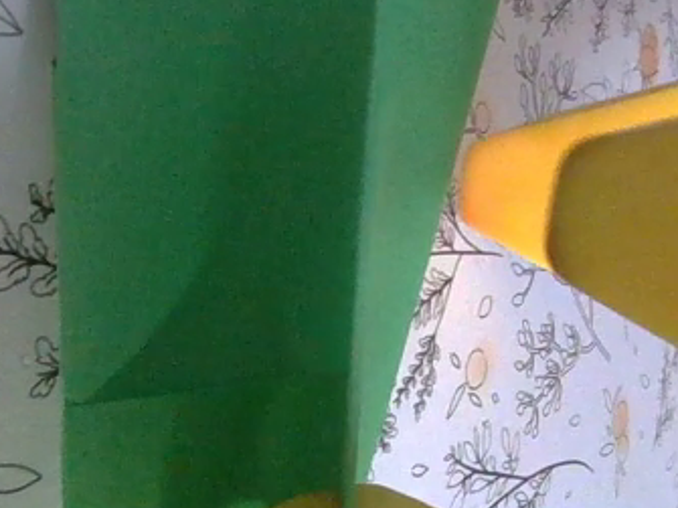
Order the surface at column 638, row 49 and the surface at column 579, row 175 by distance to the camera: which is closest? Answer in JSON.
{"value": "surface at column 579, row 175"}
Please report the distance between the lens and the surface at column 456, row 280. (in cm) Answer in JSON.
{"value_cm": 16.6}
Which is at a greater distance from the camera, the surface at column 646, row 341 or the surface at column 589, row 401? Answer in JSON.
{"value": "surface at column 646, row 341"}
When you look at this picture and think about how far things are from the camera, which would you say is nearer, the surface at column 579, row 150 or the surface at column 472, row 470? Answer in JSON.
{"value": "surface at column 579, row 150"}
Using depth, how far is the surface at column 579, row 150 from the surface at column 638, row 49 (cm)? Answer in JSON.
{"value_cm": 19.1}
